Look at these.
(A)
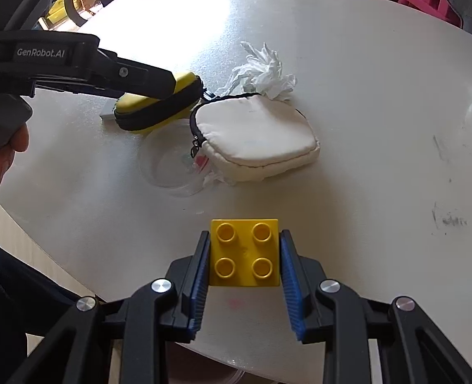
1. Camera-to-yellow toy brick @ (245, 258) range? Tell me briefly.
Somewhere near 4.3 inches.
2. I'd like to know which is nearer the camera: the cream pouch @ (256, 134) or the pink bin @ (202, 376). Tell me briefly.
The cream pouch is closest.
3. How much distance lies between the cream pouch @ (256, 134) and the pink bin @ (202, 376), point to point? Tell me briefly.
18.7 inches or so.
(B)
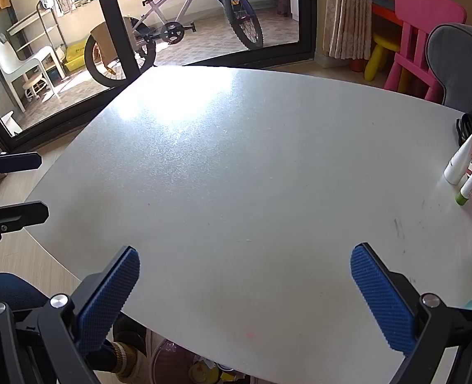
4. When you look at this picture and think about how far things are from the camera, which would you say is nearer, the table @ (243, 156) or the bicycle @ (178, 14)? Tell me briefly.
The table, it seems.
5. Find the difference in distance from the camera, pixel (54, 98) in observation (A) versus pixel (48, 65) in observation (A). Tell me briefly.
It's 7.7 inches farther away.
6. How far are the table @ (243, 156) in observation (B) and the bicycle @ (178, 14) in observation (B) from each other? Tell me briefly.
It's about 58.0 inches.
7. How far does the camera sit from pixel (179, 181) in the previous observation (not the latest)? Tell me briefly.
Roughly 7.6 inches from the viewpoint.
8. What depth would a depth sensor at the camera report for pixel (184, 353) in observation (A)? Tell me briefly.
Looks like 19.6 inches.
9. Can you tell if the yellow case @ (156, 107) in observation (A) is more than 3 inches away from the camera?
yes
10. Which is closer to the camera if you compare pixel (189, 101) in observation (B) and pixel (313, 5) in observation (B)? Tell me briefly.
pixel (189, 101) in observation (B)
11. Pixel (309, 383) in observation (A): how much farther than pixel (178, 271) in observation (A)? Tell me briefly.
Something like 1.1 inches.
